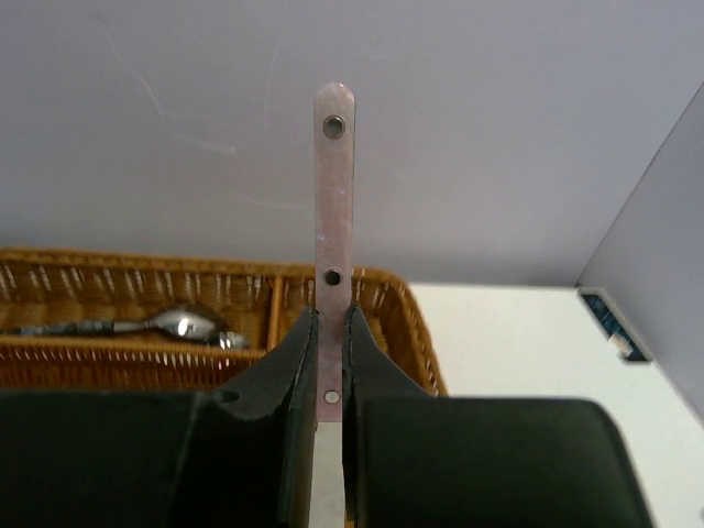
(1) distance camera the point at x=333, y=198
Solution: 4.9 inches.
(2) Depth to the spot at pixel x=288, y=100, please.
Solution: 15.5 inches.
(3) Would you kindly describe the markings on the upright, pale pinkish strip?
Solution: It has three round, rivet-like spots spaced along its length.
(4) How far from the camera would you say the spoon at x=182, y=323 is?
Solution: 15.4 inches.
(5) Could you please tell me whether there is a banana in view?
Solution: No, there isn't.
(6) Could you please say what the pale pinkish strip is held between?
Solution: The two dark gripper fingers.
